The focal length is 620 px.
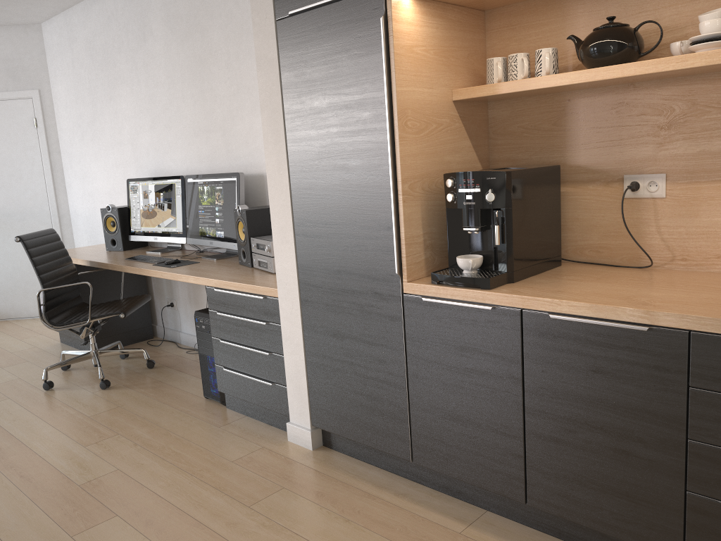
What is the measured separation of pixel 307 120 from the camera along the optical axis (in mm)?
2552

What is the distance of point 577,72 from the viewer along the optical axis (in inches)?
82.3

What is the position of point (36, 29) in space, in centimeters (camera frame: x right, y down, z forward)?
(-292, -217, 562)

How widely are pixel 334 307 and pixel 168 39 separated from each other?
2.63 m

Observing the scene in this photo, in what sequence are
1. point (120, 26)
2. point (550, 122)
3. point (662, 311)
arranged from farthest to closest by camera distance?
point (120, 26), point (550, 122), point (662, 311)

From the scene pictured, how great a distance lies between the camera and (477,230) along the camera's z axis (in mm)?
2215

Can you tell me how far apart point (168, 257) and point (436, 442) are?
2.53 meters

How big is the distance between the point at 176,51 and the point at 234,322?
2.09m

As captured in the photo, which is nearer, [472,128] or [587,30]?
[587,30]

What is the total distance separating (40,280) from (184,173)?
1.18 m

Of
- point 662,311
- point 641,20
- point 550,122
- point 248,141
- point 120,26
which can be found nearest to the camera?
point 662,311

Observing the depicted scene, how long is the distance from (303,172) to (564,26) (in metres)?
1.16

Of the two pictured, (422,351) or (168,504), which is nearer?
(422,351)

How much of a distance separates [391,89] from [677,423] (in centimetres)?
141

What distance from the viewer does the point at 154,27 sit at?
170 inches

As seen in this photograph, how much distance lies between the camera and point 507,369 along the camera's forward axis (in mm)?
2090

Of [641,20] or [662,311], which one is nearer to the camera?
[662,311]

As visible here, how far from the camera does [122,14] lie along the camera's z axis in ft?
15.1

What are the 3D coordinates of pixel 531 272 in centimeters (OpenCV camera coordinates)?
(63, 1, 228)

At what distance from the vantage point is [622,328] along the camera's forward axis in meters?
1.79

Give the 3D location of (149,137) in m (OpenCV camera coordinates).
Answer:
(-1.57, -0.99, 4.64)

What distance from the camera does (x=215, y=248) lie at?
4.24 m

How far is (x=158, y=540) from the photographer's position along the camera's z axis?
2.28m
